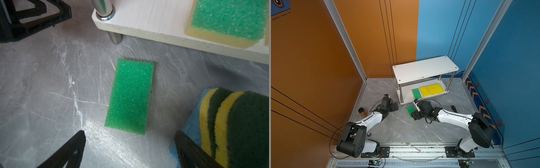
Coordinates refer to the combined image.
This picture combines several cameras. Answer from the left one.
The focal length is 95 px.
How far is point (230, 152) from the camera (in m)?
0.09
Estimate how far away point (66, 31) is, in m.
0.23
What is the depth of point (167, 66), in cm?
18.3
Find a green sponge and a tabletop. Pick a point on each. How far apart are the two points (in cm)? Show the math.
Green sponge: at (130, 95), depth: about 16.1 cm
Tabletop: at (43, 94), depth: about 20.3 cm
Difference across the image: about 18.7 cm
Depth difference = 20.3 - 16.1 = 4.2 cm
Straight-line distance = sqrt(difference across the image^2 + depth difference^2) = sqrt(18.7^2 + 4.2^2) = 19.2 cm
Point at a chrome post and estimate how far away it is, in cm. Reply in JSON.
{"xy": [104, 8], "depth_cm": 13.1}
